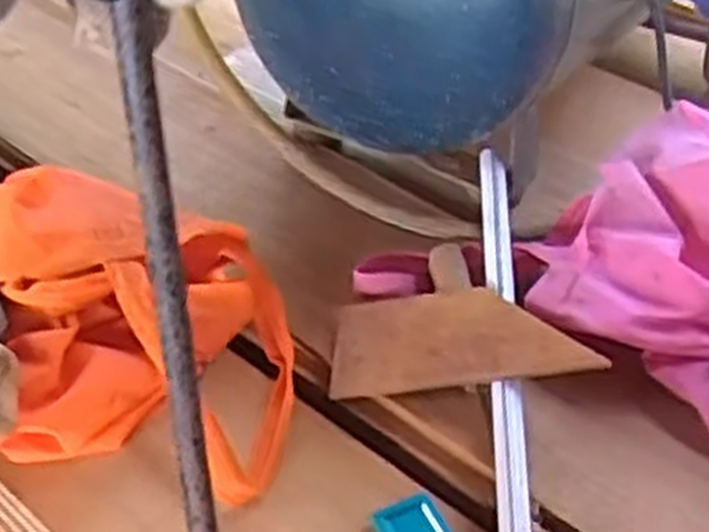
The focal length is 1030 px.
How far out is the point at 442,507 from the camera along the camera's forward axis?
677mm

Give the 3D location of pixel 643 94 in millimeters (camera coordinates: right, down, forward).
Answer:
(321, -190, 1133)

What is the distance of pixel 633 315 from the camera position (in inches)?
28.25

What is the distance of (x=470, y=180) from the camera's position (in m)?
0.89

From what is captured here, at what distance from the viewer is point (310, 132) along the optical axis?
0.97 m

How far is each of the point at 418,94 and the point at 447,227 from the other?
4.41 inches

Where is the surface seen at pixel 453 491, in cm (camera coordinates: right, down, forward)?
(6.7, 15.2, 70.3)

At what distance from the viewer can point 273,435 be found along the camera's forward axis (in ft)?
2.38

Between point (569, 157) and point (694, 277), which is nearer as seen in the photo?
point (694, 277)

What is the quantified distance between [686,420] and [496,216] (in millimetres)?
210

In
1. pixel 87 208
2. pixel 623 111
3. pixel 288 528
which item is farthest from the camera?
pixel 623 111

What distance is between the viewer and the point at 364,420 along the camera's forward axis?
2.442 feet

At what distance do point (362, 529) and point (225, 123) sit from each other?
1.500ft

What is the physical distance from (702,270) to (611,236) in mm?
77

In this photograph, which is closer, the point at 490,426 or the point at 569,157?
the point at 490,426

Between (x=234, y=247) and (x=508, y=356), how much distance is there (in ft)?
0.76

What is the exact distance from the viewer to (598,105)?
1.08 m

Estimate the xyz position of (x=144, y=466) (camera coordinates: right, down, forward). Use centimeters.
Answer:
(-14.4, 13.8, 71.9)

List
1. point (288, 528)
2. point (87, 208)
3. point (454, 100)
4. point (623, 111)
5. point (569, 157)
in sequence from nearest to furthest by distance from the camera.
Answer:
point (288, 528), point (454, 100), point (87, 208), point (569, 157), point (623, 111)

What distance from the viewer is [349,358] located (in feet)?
2.49

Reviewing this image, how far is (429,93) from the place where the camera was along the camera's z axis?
2.505ft

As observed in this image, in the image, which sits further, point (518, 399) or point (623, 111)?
point (623, 111)

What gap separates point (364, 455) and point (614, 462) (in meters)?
0.17
